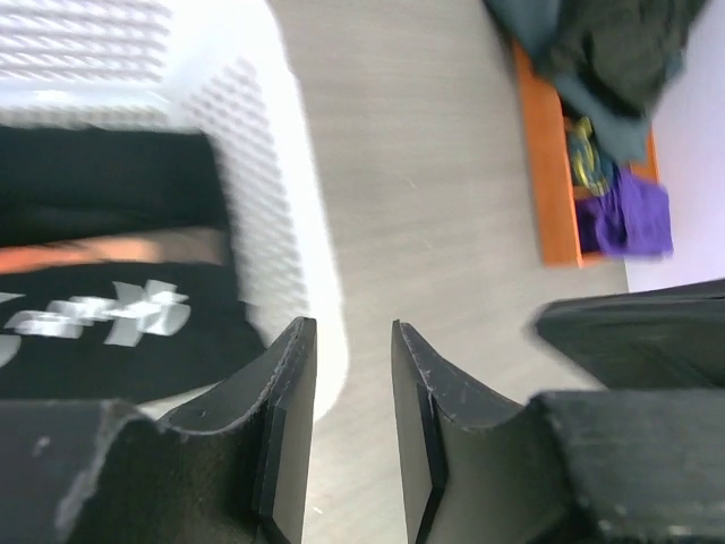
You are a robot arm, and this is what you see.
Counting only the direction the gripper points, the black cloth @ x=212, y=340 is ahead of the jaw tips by 42 millimetres.
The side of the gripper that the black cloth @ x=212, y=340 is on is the left.
